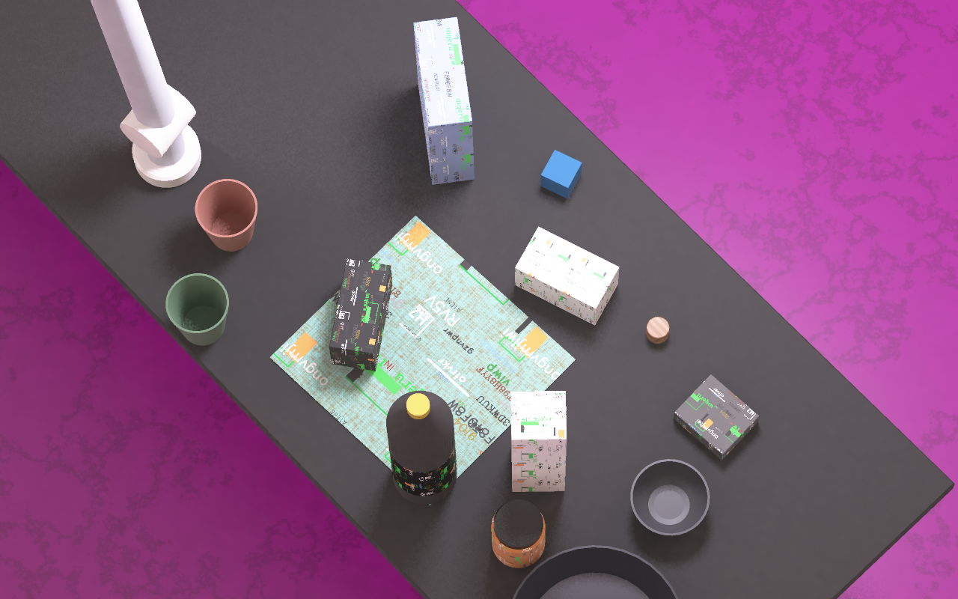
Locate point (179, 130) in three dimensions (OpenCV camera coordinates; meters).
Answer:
(-0.409, -0.231, 4.726)

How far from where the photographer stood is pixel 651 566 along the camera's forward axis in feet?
15.141

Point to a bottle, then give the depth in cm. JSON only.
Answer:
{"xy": [422, 447], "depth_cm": 446.4}

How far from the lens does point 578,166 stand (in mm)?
4809

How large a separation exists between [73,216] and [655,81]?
1.163 meters

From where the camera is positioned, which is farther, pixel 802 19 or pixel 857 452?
pixel 802 19

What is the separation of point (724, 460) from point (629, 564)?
0.672ft

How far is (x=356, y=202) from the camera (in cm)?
484.1

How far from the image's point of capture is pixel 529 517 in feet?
15.027

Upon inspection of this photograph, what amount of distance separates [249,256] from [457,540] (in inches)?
19.80

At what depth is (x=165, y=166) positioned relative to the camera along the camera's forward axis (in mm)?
4825

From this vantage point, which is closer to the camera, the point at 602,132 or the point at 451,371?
the point at 451,371

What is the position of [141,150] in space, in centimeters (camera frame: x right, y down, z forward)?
(-47.2, -20.9, 483.4)

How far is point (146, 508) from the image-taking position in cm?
536.6

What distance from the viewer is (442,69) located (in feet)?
15.326

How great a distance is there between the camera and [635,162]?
5547 mm

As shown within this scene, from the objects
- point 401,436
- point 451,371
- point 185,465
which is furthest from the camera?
point 185,465

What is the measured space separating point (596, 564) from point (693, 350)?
338 mm
